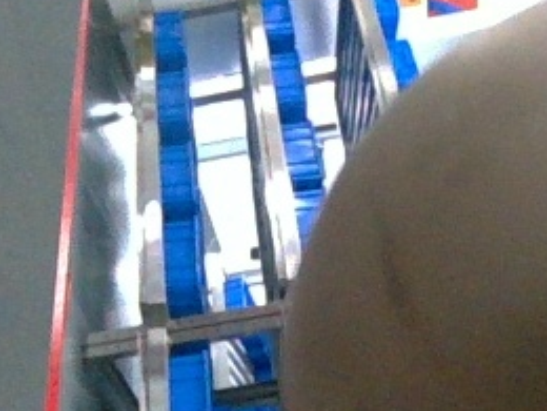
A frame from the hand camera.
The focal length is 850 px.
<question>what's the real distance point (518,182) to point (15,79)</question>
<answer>about 69.8 cm</answer>
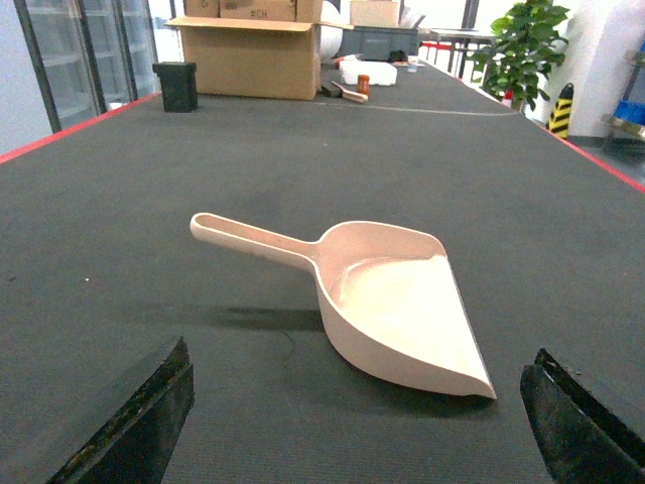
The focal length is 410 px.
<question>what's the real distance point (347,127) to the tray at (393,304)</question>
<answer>about 89.7 cm</answer>
